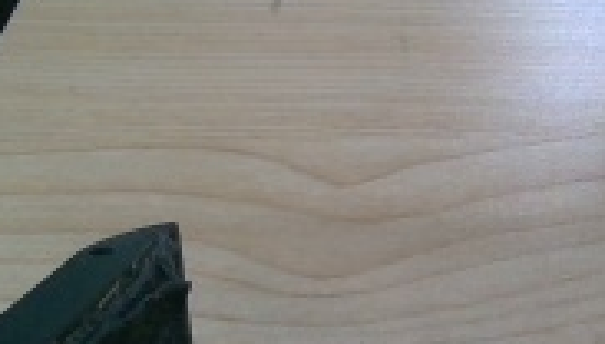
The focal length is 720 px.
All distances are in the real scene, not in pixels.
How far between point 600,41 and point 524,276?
8.4 cm

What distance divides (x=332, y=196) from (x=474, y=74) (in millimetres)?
54

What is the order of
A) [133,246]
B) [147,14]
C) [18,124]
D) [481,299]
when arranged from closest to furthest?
[133,246]
[481,299]
[18,124]
[147,14]

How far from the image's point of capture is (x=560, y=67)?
179 mm

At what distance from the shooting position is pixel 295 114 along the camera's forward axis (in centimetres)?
17.5

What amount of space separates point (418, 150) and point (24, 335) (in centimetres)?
10.8

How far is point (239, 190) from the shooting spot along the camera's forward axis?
0.521 feet

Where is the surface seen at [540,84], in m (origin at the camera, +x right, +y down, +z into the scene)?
(0.060, -0.022, 0.176)

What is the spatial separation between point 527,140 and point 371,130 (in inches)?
1.42

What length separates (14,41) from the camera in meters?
0.20

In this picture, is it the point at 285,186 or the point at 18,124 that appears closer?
the point at 285,186

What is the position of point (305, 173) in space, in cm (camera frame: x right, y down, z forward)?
(0.1, 0.1, 16.0)

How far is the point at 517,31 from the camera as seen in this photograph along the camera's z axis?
0.19 meters

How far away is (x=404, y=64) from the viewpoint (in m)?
0.19

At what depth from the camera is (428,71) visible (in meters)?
0.18

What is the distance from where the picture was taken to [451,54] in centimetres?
18.7

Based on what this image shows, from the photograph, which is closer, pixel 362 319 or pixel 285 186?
pixel 362 319

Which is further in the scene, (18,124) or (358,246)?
(18,124)

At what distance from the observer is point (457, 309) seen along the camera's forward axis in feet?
0.43

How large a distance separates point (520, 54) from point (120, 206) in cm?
10.5

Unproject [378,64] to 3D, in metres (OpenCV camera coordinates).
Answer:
(0.020, -0.027, 0.186)

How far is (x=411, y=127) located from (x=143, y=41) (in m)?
0.08

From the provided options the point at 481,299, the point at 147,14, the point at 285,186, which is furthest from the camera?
the point at 147,14
